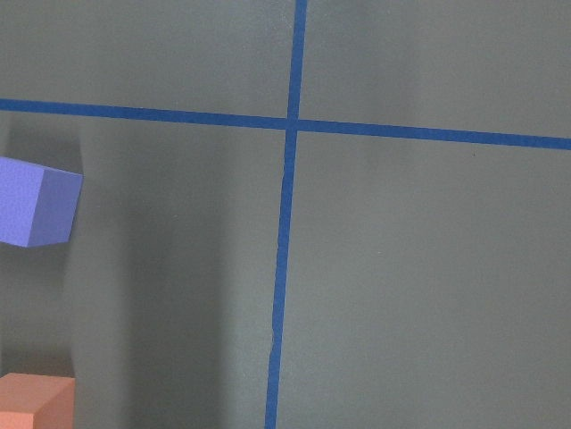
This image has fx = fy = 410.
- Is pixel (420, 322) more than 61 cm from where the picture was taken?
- no
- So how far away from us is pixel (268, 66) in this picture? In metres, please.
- The depth is 0.362 m.
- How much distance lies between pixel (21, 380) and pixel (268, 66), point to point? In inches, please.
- 13.7 in
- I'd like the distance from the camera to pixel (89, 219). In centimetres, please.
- Close to 36.5 cm.
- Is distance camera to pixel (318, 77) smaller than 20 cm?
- no
